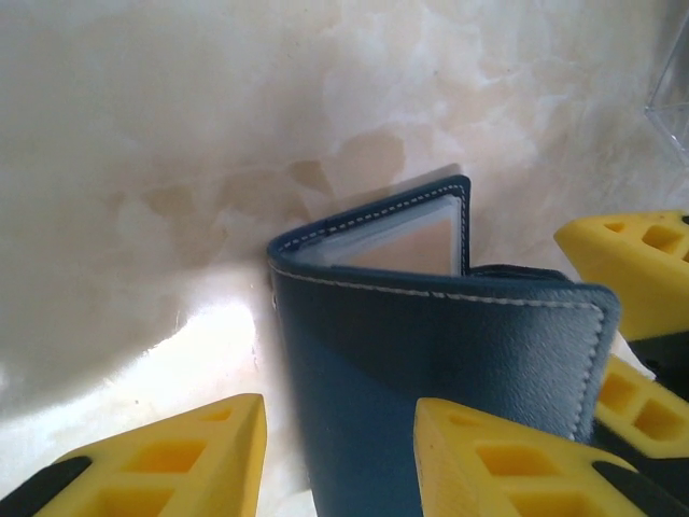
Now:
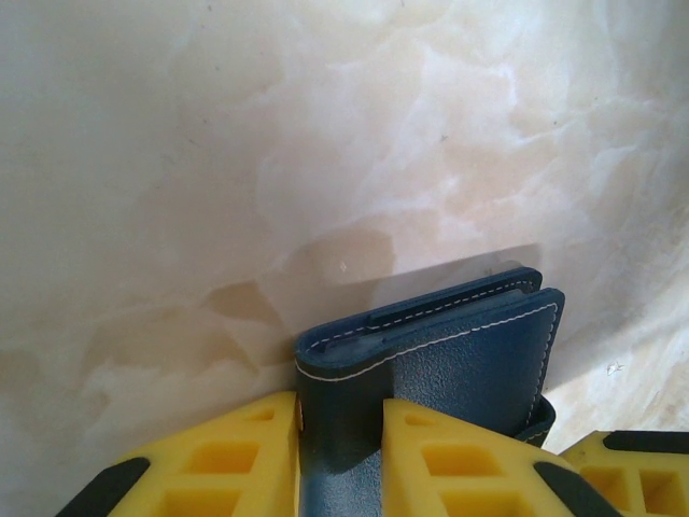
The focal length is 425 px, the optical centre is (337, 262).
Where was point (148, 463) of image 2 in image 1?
on the gripper
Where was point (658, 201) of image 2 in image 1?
[587, 143]
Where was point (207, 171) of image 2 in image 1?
[295, 77]
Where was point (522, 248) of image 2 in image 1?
[490, 165]
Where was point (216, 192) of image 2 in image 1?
[300, 92]
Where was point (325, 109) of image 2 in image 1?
[364, 43]
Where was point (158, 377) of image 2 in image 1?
[257, 223]
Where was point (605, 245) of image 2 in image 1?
[550, 173]
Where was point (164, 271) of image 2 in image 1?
[266, 144]
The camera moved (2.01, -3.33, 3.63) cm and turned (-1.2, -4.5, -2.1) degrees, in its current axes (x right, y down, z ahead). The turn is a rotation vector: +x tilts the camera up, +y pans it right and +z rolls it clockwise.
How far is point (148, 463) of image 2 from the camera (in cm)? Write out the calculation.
In image 1: it moves with the camera, so can't triangulate
Depth by eye ≈ 6.3 cm
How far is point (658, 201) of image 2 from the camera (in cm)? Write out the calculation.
In image 1: (587, 143)
Lens distortion: small
Corrected for the turn = (587, 143) rotated by (1.2, 4.5, 2.1) degrees = (641, 137)
Disparity in y = 137 - 201 = -64 px
Pixels from centre = 137 - 262 = -125 px
Depth = (focal length × move down - pixels from centre × move ahead) / disparity = (425 × (-3.33) - (-125) × 3.63) / (-64) = (-1415.25 - (-453.75)) / (-64) = -961.5 / (-64) = 15.0 cm
